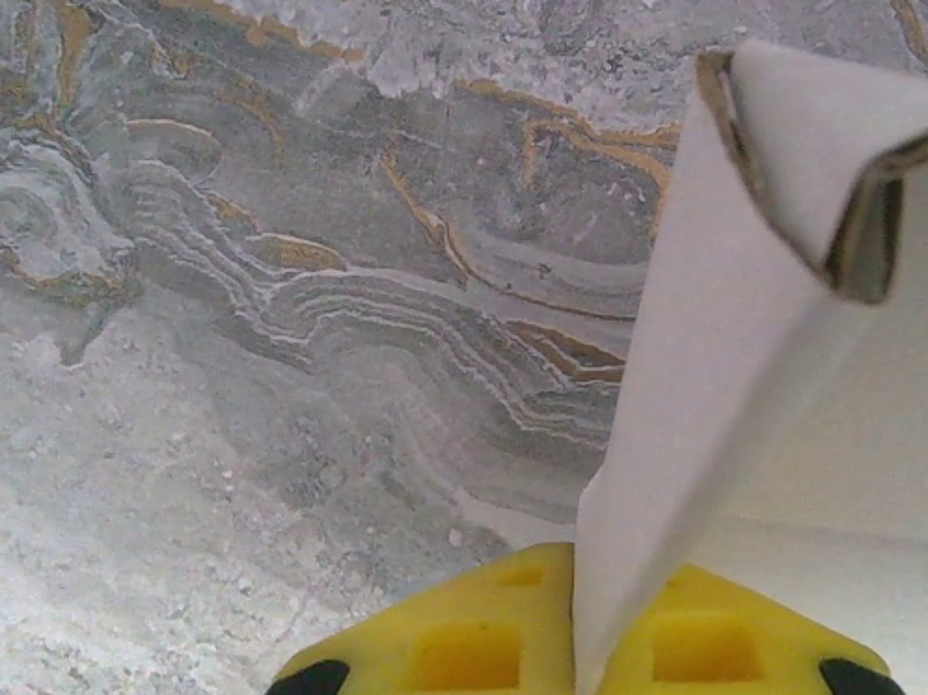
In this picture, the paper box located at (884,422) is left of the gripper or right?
right
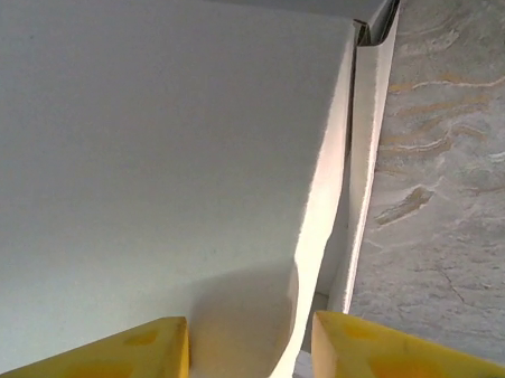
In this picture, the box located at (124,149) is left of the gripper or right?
left
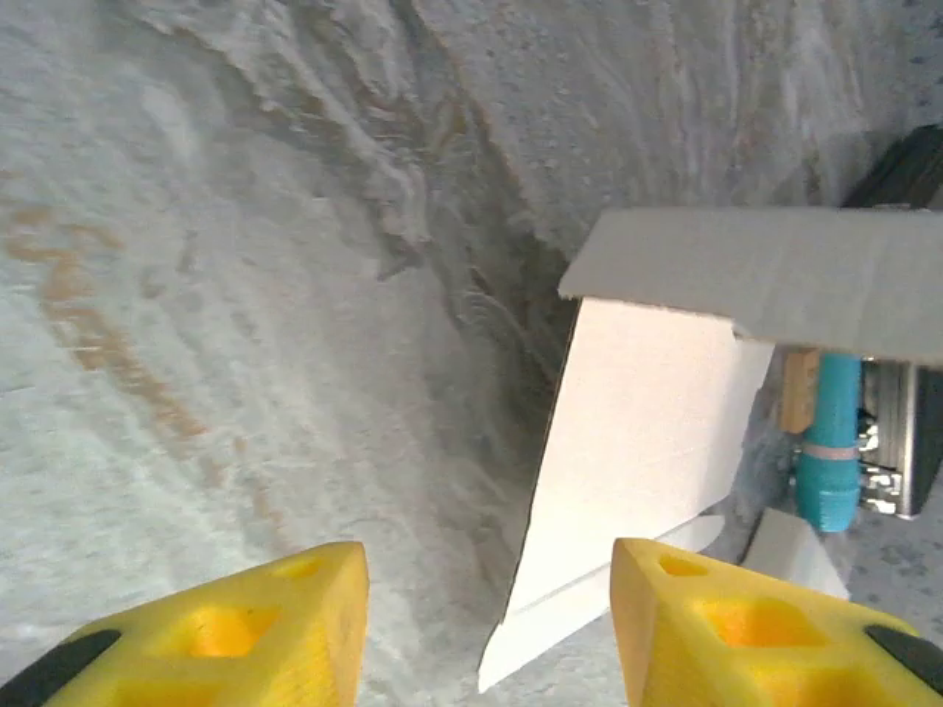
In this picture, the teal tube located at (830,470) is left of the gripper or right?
right
